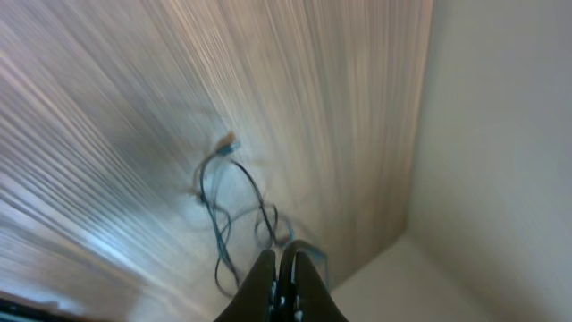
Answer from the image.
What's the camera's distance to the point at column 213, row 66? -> It's about 332 mm away.
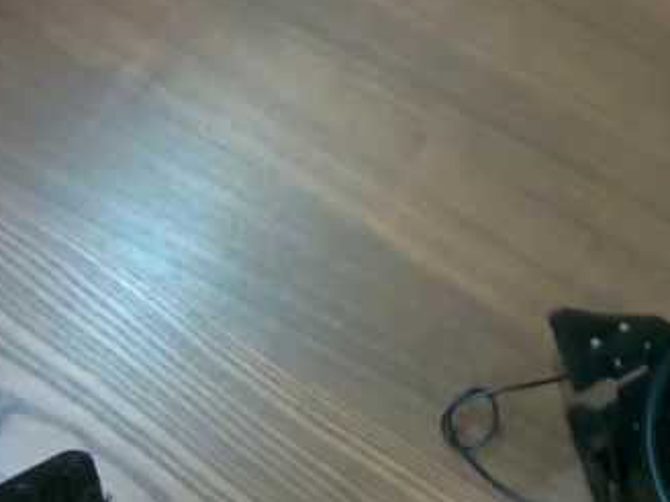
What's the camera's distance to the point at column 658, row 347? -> It's about 352 mm away.
